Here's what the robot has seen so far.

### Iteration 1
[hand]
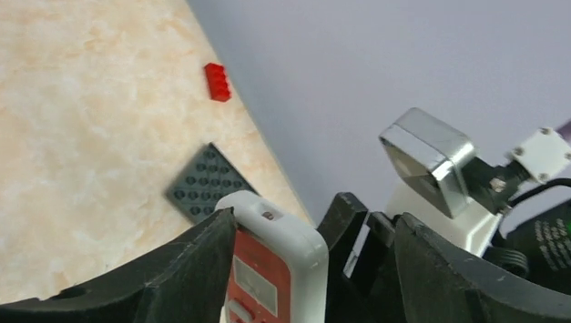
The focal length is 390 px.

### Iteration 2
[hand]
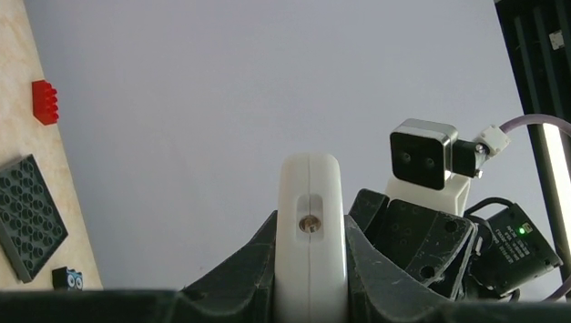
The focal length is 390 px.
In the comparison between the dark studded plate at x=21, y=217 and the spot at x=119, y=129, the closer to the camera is the dark studded plate at x=21, y=217.
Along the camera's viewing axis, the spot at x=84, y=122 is seventy-six centimetres out.

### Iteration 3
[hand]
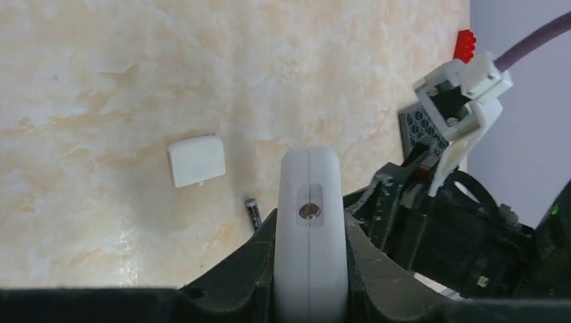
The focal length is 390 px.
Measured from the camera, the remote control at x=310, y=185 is ten centimetres away.
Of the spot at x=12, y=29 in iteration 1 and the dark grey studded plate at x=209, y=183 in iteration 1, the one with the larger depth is the dark grey studded plate at x=209, y=183 in iteration 1.

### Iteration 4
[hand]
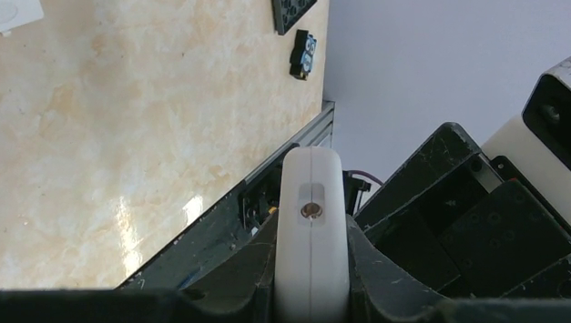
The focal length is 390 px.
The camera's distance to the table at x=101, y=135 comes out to thirty-one centimetres.
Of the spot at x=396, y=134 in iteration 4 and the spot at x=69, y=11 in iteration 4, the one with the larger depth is the spot at x=396, y=134 in iteration 4.
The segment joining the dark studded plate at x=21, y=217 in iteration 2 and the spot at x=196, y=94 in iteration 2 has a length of thirty-eight centimetres.
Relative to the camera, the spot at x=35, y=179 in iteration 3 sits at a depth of twenty-six centimetres.
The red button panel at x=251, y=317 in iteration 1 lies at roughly seventeen centimetres from the camera.
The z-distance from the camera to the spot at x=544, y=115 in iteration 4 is seventeen centimetres.
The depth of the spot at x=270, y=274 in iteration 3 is nine centimetres.
